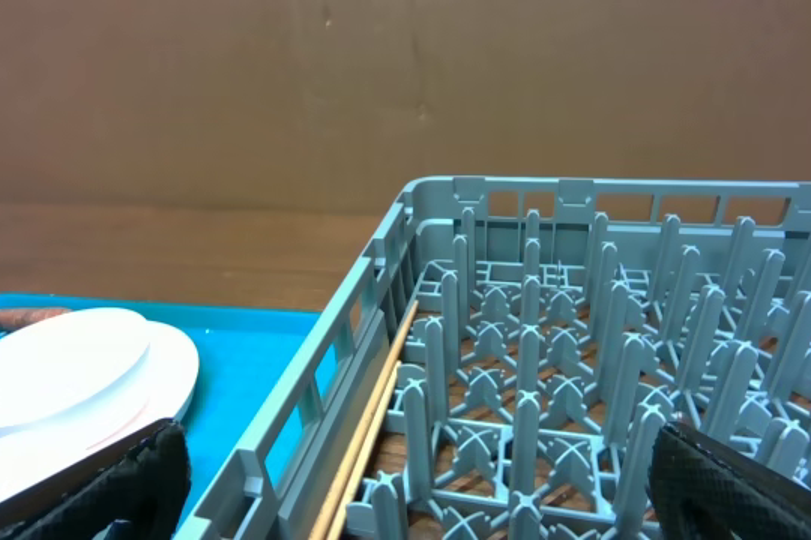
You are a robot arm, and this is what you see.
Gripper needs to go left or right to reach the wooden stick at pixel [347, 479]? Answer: Looks like left.
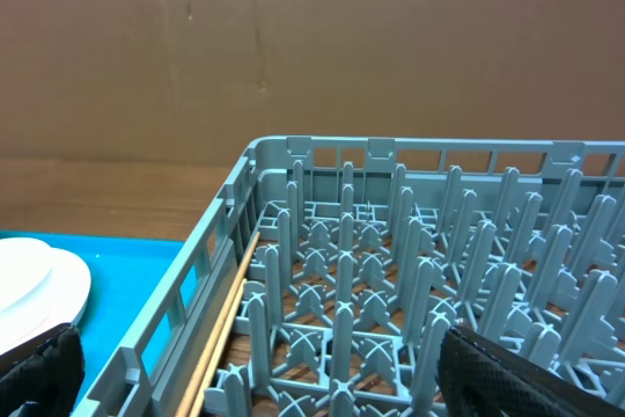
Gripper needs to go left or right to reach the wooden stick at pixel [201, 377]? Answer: Looks like left.
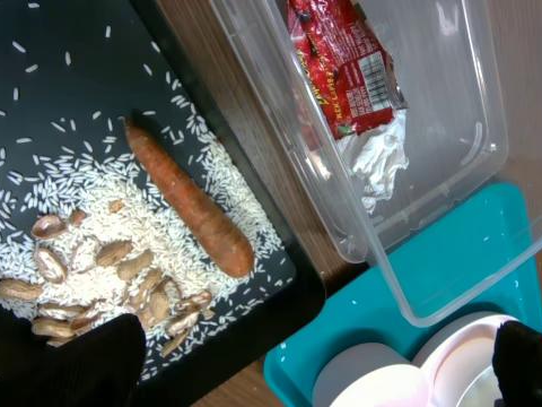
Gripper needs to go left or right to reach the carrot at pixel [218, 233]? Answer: Looks like left.
